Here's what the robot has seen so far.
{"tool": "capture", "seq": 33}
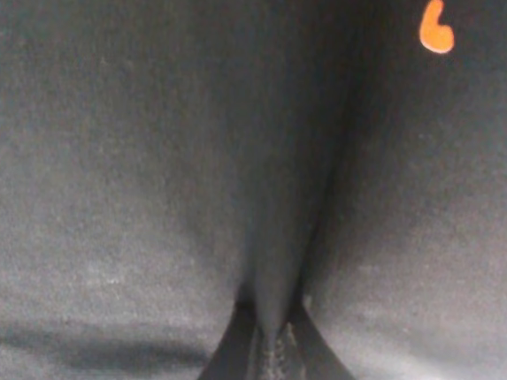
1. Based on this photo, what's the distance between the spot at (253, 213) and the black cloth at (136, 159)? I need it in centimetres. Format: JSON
{"answer_cm": 2.6}
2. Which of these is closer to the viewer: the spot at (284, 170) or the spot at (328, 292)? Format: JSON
{"answer": "spot at (284, 170)"}
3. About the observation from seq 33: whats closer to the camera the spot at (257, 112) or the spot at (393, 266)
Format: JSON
{"answer": "spot at (257, 112)"}
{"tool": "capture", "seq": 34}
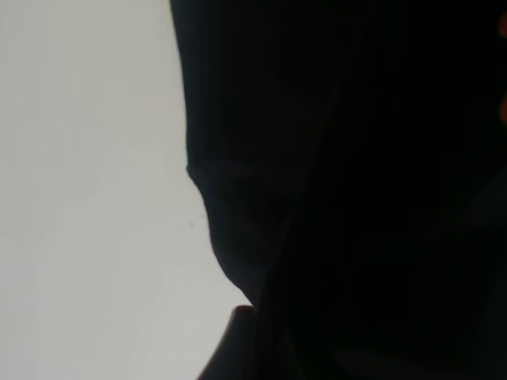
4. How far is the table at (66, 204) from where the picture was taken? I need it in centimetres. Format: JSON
{"answer_cm": 32.7}
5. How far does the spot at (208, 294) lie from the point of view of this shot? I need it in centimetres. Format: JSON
{"answer_cm": 29.8}
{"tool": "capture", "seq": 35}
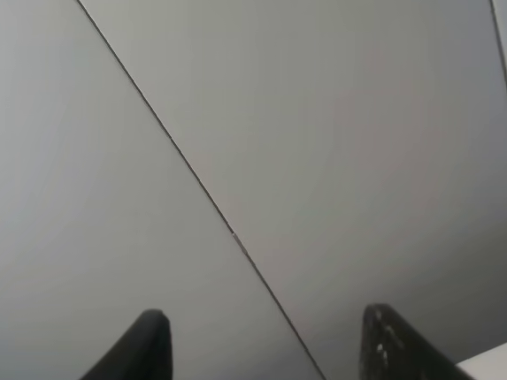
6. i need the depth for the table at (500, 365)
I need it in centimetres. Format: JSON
{"answer_cm": 71.2}
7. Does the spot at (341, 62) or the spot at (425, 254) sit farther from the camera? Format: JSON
{"answer": "spot at (425, 254)"}
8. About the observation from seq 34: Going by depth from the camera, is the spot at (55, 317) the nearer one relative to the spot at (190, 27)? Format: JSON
{"answer": false}
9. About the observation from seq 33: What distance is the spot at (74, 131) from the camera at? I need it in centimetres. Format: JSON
{"answer_cm": 10.0}
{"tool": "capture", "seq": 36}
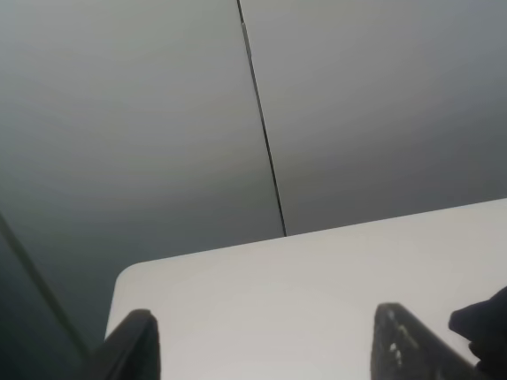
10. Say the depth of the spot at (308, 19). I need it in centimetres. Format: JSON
{"answer_cm": 68.1}
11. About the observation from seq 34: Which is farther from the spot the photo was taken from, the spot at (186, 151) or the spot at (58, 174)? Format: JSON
{"answer": "spot at (58, 174)"}
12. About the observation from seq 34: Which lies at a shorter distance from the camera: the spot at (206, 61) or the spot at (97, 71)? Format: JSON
{"answer": "spot at (206, 61)"}
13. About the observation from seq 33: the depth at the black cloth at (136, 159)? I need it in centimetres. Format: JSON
{"answer_cm": 10.4}
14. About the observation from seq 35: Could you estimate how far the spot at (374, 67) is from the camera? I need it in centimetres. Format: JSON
{"answer_cm": 61.0}
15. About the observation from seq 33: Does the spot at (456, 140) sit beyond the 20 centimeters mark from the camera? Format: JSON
{"answer": false}
